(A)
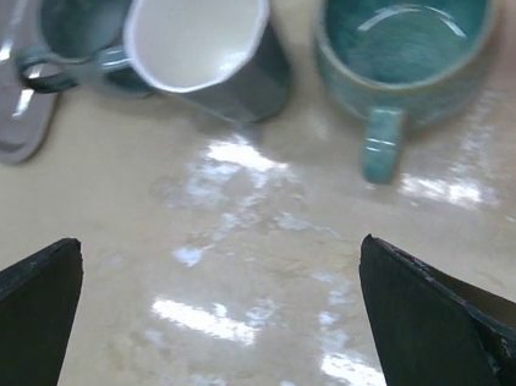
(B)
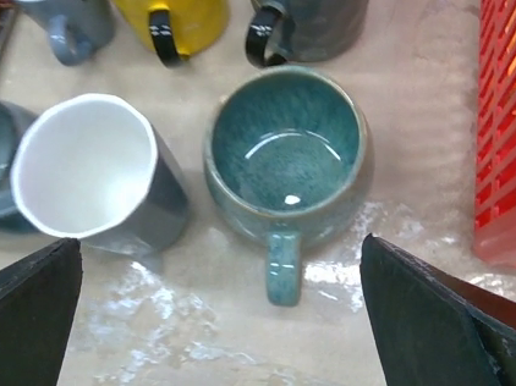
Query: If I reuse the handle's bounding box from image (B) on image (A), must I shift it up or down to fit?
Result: Up.
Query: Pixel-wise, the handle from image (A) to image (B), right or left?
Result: Left.
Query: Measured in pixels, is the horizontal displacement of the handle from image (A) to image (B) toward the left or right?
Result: Left.
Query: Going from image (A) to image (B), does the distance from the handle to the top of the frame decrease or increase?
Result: Increase.
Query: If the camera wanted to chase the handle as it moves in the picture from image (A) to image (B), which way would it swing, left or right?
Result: Left.
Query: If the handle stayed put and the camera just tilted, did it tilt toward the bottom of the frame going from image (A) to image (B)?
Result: No.
